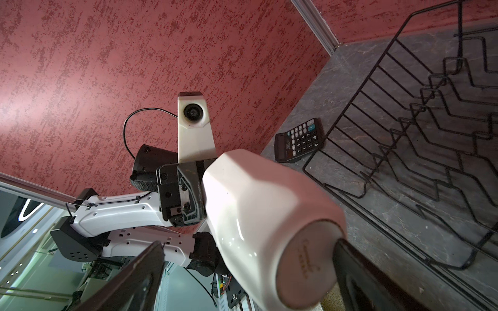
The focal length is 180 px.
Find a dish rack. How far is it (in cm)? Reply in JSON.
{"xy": [407, 153], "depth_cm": 32.0}
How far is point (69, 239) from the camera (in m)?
0.325
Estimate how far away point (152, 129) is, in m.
0.633
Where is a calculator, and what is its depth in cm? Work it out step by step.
Location: (298, 141)
Endpoints: (274, 152), (322, 132)
Size in pixels = √((322 − 274)² + (152 − 132)²) = 52 px
True size ≈ 15.4 cm
Depth = focal length × true size / size in pixels = 180 × 15.4 / 52 = 53.3 cm
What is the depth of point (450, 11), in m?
0.366
